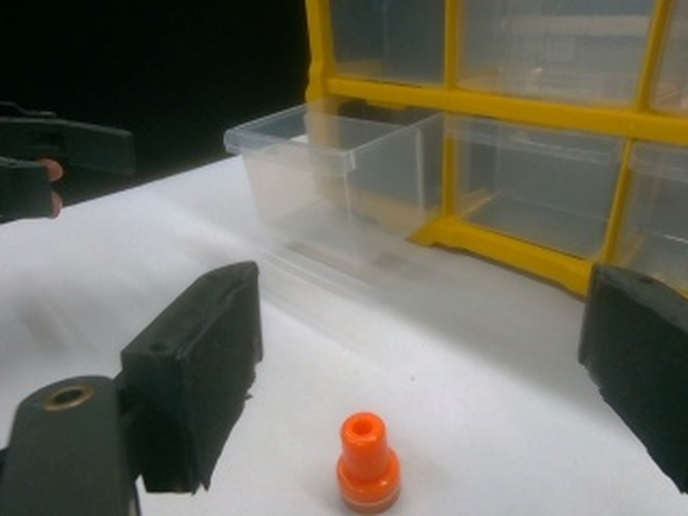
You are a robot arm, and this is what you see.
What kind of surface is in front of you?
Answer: It is a plain white tabletop with a dark background behind it.
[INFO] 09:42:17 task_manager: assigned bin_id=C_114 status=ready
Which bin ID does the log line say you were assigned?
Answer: C_114
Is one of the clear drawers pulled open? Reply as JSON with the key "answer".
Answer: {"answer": "yes"}
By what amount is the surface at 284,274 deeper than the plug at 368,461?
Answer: 180 mm
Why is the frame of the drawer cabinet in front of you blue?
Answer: It isn't blue; it's yellow.
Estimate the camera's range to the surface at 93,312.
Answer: 338 mm
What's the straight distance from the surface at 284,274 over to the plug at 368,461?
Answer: 199 mm
